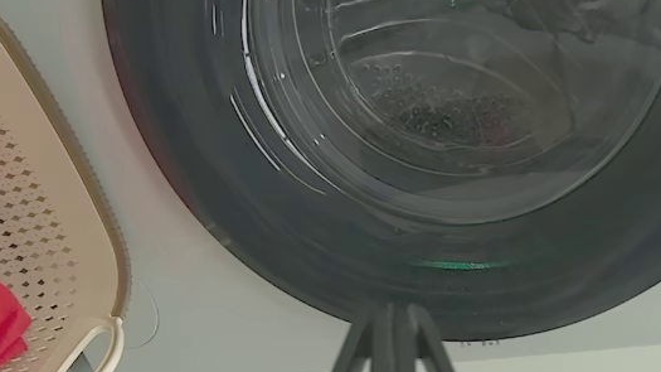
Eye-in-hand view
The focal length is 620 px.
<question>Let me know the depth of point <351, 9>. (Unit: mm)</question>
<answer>484</answer>
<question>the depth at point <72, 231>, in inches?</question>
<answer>21.0</answer>
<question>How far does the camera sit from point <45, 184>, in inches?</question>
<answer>20.8</answer>
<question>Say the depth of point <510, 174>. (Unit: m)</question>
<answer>0.478</answer>
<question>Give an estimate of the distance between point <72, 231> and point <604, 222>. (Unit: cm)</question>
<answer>43.0</answer>
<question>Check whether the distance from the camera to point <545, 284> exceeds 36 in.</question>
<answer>No</answer>
